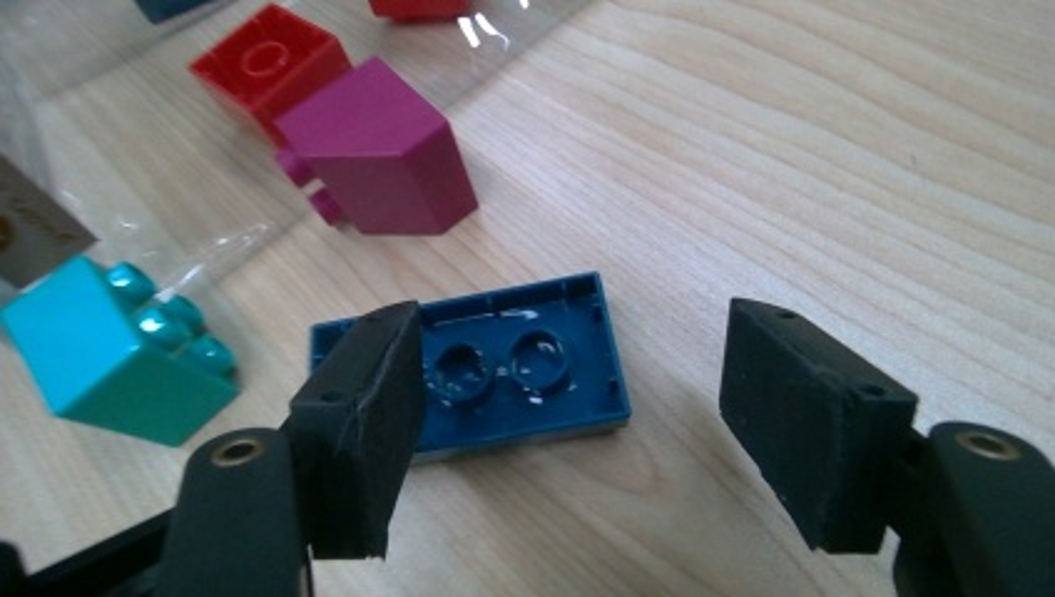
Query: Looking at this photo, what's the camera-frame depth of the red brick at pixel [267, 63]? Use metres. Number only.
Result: 0.153
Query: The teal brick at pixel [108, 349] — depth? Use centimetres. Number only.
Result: 10.1
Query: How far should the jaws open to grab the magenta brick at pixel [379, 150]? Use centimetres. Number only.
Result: 4.3
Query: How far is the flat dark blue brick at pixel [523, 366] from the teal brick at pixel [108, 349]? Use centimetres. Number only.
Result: 8.1
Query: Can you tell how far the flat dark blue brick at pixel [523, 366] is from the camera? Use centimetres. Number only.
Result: 11.8
